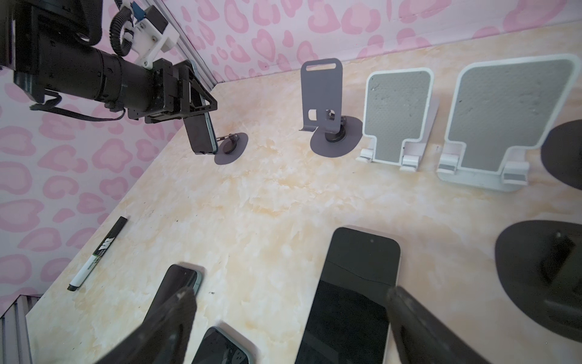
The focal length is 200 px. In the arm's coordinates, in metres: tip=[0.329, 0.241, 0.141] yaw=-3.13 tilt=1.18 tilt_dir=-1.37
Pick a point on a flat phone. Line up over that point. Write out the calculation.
Flat phone: at (356, 283)
Where the gripper would land: (348, 329)
Gap right in the image ~ 0.013 m
Gap up in the image ~ 0.035 m
Image right, in the arm's axes = (cos(yaw), sin(yaw)) = (cos(-3.13), sin(-3.13)) = (-1.000, -0.012)
Image up, in the arm's axes = (-sin(yaw), cos(yaw)) = (0.012, -1.000)
Move = gap right * image right + gap up * image up = 0.013 * (-1.000, -0.012) + 0.035 * (0.012, -1.000) = (-0.013, -0.035) m
New position = tip + move = (0.329, 0.241) + (-0.013, -0.035) = (0.316, 0.206) m
Distance to move = sqrt((-0.013)**2 + (-0.035)**2) = 0.037 m
Lined up to begin with (within 0.02 m)? 0.037 >= 0.02, so no
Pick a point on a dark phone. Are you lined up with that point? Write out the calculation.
Dark phone: at (201, 133)
Where the gripper would land: (348, 329)
Gap right in the image ~ -0.207 m
Gap up in the image ~ 0.280 m
Image right, in the arm's axes = (cos(yaw), sin(yaw)) = (cos(-3.13), sin(-3.13)) = (-1.000, -0.012)
Image up, in the arm's axes = (-sin(yaw), cos(yaw)) = (0.012, -1.000)
Move = gap right * image right + gap up * image up = -0.207 * (-1.000, -0.012) + 0.280 * (0.012, -1.000) = (0.210, -0.278) m
New position = tip + move = (0.329, 0.241) + (0.210, -0.278) = (0.539, -0.037) m
Distance to move = sqrt(0.210**2 + (-0.278)**2) = 0.348 m
Lined up (within 0.02 m)? 0.348 >= 0.02, so no
